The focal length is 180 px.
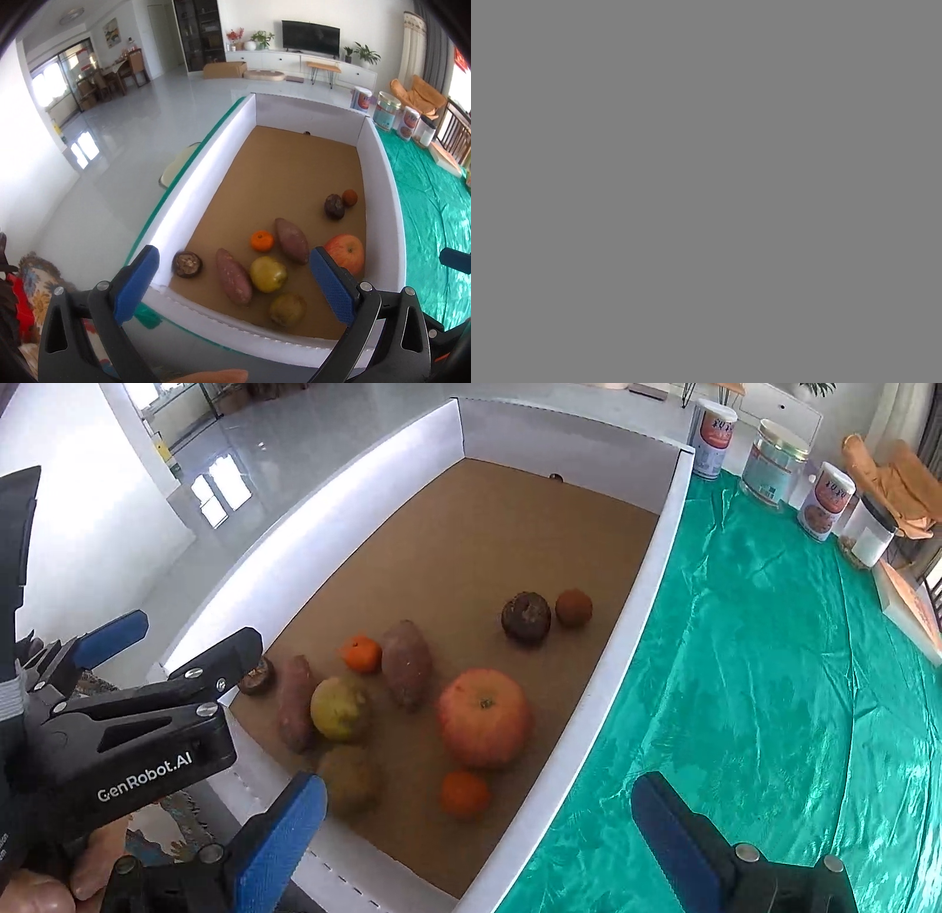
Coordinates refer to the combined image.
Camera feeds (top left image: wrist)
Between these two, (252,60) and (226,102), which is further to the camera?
(252,60)

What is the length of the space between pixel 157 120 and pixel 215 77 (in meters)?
1.272

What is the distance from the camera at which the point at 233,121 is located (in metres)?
0.320

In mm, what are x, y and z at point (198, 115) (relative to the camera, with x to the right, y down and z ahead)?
(-364, -825, 1733)

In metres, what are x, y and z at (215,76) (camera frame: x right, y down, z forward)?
(-0.272, -1.832, 2.383)

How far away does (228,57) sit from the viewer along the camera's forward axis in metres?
2.330

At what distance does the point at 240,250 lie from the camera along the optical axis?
0.261 metres

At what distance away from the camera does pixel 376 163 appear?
0.818 ft

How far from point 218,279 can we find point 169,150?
4.585 ft

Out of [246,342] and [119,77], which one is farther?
[119,77]

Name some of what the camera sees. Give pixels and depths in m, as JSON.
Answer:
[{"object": "yellow-green fruit", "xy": [268, 274], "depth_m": 0.197}, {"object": "mandarin", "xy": [261, 240], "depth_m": 0.243}, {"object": "dark round fruit", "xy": [334, 206], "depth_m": 0.263}, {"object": "box", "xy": [206, 165], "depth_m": 0.268}]

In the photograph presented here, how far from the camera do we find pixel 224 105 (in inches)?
70.43

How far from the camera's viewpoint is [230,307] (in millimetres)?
211

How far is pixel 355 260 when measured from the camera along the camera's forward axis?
18.3cm

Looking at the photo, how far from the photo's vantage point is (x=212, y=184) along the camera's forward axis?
31.0 centimetres

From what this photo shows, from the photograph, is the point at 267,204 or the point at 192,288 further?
the point at 267,204

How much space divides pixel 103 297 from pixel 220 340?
95mm

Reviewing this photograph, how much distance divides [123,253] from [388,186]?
1.215 meters
